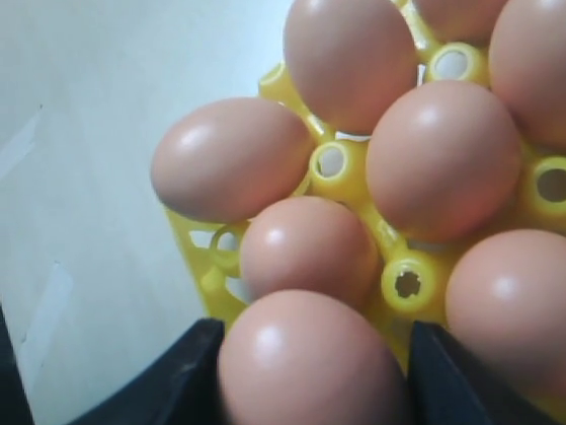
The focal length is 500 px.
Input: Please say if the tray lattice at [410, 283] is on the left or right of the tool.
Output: right
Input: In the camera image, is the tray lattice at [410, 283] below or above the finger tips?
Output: above
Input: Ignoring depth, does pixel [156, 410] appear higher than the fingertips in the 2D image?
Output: no
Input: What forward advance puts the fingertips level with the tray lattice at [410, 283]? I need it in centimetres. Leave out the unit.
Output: 3.0
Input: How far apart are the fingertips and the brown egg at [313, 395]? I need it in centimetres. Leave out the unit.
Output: 2.9
